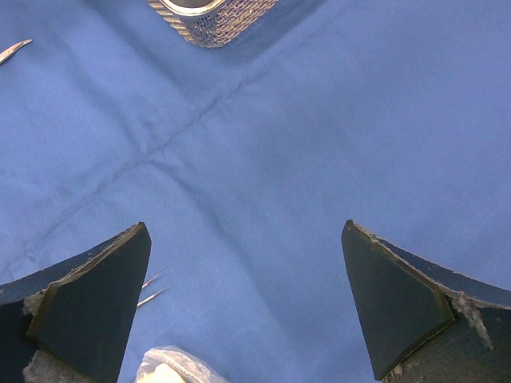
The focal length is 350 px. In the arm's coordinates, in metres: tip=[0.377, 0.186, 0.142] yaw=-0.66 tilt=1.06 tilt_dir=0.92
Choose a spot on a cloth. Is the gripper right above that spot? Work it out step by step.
Cloth: at (387, 113)
Spot straight below the gripper: (249, 240)
Offset right in the image ≈ 0.114 m
Offset up in the image ≈ 0.104 m
Image right, in the arm's axes = (cos(yaw), sin(yaw)) = (cos(-0.66), sin(-0.66)) = (0.790, -0.613)
Image up, in the arm's axes = (-sin(yaw), cos(yaw)) = (0.613, 0.790)
Move = offset right × image right + offset up × image up = 0.114 × (0.790, -0.613) + 0.104 × (0.613, 0.790) = (0.154, 0.012) m
Goal = tip + move = (0.377, 0.186) + (0.154, 0.012) = (0.531, 0.198) m
Length of the move = √(0.154² + 0.012²) = 0.154 m
Lined up (within 0.02 m)? 0.154 ≥ 0.02, so no
